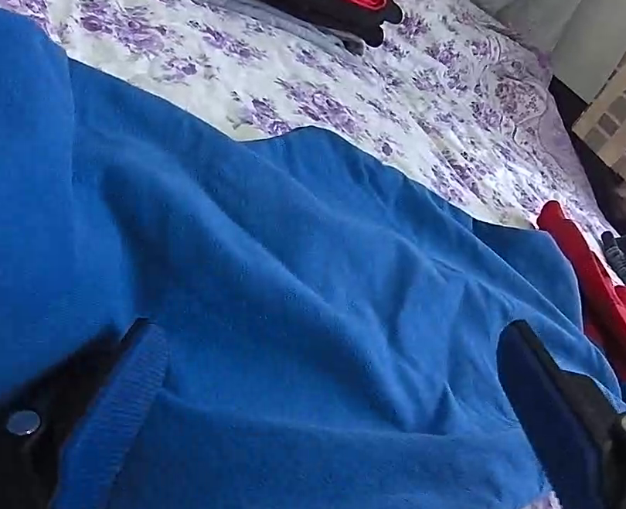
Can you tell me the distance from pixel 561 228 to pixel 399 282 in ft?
0.962

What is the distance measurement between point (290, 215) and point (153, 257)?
0.065m

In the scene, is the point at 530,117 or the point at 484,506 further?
the point at 530,117

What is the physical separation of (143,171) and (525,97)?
0.942m

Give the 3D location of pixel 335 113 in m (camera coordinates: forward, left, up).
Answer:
(0.353, -0.017, 0.108)

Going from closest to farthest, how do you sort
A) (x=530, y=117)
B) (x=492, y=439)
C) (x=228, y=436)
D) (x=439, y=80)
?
(x=228, y=436), (x=492, y=439), (x=439, y=80), (x=530, y=117)

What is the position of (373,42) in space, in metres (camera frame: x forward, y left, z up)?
(0.502, -0.069, 0.242)

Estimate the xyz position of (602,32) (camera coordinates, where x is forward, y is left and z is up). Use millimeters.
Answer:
(929, -726, 535)

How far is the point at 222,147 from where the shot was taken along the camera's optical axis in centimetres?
16.2

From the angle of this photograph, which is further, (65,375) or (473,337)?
(473,337)

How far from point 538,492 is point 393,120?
0.342 metres

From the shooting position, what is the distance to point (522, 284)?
26.5cm

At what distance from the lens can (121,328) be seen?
10.3 centimetres

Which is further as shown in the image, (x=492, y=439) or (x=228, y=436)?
(x=492, y=439)

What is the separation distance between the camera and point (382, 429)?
13.8cm

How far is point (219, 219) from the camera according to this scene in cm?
13.5

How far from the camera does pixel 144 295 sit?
116 millimetres

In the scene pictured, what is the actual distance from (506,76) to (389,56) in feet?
1.140

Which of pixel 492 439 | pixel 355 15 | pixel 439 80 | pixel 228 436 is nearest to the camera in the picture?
pixel 228 436

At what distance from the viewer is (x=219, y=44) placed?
323 mm

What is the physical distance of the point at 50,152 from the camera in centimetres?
8.3

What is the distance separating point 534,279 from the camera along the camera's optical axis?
0.290 m

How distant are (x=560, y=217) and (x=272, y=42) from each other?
0.320 m
